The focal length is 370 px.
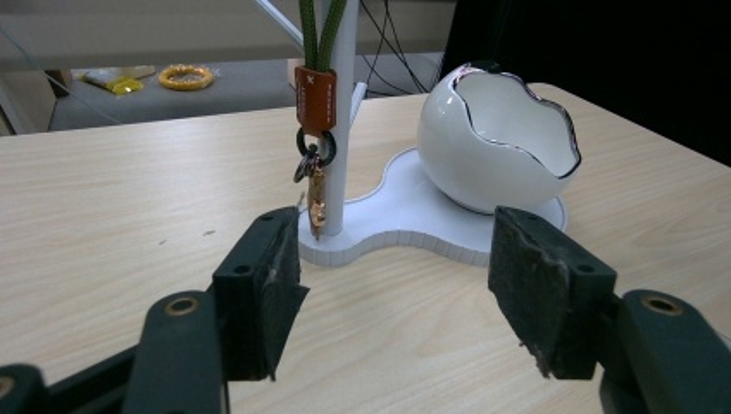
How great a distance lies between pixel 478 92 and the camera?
1.089 feet

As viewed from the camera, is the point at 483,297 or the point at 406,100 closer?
the point at 483,297

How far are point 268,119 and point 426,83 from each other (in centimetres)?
163.5

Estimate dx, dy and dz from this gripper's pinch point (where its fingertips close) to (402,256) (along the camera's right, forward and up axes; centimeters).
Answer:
(2.0, 17.7, -3.2)

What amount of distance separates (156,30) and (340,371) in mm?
1509

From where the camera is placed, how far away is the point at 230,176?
0.346 meters

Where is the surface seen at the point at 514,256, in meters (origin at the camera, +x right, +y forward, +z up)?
(0.036, 0.088, -0.012)

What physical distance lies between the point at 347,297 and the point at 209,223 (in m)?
0.127

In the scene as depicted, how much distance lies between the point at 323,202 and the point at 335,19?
0.380ft

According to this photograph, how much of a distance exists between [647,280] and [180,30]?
1.554m

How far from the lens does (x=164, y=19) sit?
131.0 centimetres

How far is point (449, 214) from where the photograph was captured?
12.30 inches

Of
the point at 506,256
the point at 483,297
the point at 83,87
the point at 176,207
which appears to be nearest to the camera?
the point at 506,256

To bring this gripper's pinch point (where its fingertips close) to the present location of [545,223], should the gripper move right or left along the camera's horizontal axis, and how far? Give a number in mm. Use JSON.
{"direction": "right", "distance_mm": 33}

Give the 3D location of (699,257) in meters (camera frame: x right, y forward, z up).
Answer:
(0.297, 0.327, -0.046)

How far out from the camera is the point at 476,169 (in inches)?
10.56

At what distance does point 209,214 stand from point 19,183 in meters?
0.160

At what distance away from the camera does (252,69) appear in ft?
7.673

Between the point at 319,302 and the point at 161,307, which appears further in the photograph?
the point at 319,302

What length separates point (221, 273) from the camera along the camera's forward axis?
0.226 ft

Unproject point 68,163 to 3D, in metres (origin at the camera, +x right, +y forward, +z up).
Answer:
(-0.268, 0.336, 0.039)

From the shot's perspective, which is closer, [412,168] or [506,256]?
[506,256]

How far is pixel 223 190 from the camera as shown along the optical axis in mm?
328

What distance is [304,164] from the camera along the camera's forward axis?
0.226 m

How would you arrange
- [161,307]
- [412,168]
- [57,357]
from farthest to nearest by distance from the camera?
[412,168]
[57,357]
[161,307]

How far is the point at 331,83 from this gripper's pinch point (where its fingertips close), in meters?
0.113

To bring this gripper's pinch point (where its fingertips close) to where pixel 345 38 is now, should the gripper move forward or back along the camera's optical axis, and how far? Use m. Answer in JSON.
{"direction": "forward", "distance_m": 0.080}
